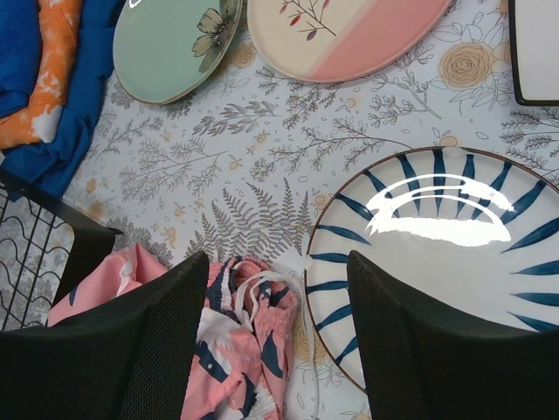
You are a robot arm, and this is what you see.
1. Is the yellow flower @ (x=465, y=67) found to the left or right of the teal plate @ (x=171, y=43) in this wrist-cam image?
Right.
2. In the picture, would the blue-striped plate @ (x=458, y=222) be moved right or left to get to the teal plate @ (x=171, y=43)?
Left.
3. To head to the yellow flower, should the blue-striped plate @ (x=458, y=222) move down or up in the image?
Up.
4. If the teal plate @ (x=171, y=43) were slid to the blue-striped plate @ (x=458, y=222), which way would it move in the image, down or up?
Down.
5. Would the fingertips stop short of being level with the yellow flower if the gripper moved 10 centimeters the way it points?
Yes.
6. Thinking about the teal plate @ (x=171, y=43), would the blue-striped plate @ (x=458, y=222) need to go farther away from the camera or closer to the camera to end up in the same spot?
Farther.
